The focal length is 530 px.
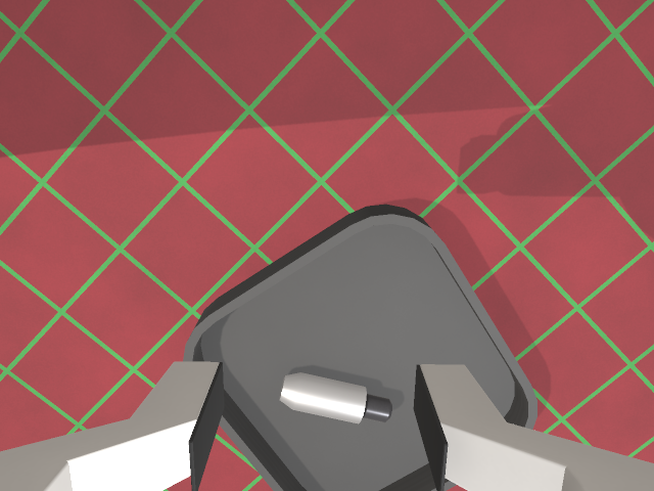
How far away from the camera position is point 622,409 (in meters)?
0.265

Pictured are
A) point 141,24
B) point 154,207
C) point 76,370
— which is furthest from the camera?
point 76,370

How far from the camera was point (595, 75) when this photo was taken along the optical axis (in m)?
0.221

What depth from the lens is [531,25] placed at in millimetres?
215

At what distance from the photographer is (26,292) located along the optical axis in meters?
0.242

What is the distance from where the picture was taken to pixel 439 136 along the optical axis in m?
0.226

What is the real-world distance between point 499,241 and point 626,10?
107 millimetres

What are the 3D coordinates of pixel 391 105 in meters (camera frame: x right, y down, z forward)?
(0.027, -0.059, 0.223)

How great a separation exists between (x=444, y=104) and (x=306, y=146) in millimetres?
61

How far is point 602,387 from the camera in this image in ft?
0.857

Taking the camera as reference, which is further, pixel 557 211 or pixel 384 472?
pixel 384 472

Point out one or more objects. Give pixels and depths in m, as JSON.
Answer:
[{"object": "tray", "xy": [356, 340], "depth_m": 0.248}, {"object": "plug", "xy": [333, 399], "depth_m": 0.239}]

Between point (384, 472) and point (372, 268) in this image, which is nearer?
point (372, 268)

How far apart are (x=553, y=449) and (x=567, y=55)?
0.190 meters

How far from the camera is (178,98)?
0.722ft

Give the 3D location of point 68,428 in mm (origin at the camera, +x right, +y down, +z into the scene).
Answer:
(-129, 91, 262)

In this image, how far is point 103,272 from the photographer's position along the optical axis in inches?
9.46

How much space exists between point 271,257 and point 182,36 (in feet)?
0.327
